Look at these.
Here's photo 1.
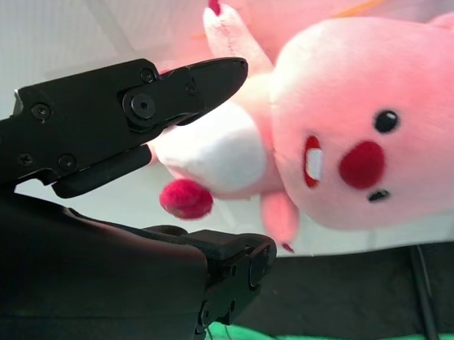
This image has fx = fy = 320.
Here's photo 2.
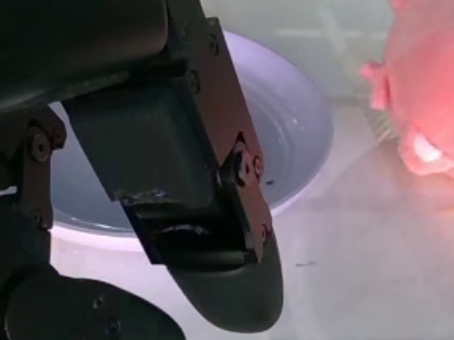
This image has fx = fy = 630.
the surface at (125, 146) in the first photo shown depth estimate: 83 millimeters
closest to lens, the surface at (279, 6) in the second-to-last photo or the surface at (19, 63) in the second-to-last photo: the surface at (279, 6) in the second-to-last photo
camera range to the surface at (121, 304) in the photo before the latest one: 66 millimeters
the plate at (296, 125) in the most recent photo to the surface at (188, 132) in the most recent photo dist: 245 millimeters
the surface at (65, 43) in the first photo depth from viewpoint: 203 millimeters
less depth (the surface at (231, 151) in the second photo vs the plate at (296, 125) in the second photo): the surface at (231, 151) in the second photo
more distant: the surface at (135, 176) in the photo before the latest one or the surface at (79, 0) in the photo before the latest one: the surface at (135, 176) in the photo before the latest one
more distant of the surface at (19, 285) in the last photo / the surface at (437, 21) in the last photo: the surface at (437, 21) in the last photo
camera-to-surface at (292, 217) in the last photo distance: 322 millimeters
